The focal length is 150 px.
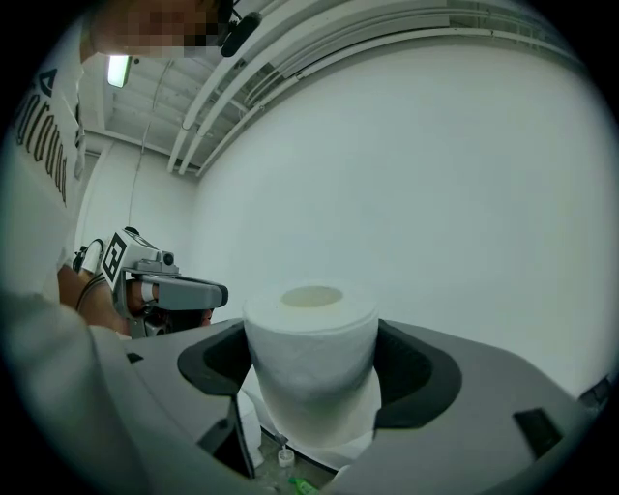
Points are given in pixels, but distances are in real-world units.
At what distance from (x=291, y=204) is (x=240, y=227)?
1.404 ft

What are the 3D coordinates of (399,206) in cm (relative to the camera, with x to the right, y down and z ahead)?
(26.1, -12.5, 38.6)

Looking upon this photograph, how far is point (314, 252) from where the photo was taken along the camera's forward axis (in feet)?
1.74

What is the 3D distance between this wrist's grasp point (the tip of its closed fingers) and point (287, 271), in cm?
50.0

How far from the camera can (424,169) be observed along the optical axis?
0.35 m

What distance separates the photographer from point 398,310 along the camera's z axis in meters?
0.35

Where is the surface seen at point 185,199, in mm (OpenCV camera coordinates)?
(-1835, -709, 1663)

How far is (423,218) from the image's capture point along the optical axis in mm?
347

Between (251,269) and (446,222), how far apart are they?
32.50 inches

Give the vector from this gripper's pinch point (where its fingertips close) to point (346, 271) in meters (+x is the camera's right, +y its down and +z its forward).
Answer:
(0.118, 0.020, 0.349)

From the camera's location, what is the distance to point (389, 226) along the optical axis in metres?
0.40

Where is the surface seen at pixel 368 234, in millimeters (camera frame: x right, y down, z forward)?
(176, -43, 430)

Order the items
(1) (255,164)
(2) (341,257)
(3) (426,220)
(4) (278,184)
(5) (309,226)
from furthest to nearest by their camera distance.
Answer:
1. (1) (255,164)
2. (4) (278,184)
3. (5) (309,226)
4. (2) (341,257)
5. (3) (426,220)

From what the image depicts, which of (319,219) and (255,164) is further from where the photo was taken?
(255,164)

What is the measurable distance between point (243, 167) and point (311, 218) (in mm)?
816

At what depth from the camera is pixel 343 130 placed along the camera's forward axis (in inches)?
20.35

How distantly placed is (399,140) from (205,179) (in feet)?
7.05

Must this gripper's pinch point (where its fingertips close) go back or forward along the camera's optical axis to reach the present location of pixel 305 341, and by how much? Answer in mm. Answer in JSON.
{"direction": "back", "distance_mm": 41}

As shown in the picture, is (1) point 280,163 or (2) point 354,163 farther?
(1) point 280,163

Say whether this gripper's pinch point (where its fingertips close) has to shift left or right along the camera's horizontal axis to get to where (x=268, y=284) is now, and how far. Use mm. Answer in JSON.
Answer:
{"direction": "left", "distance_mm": 195}

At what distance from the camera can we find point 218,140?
4.923 feet

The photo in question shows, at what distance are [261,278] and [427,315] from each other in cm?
67.3

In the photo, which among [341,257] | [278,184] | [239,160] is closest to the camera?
[341,257]

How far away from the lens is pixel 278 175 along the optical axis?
707 mm

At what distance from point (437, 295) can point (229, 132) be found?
1.86m

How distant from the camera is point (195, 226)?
1479mm

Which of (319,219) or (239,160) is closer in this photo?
(319,219)
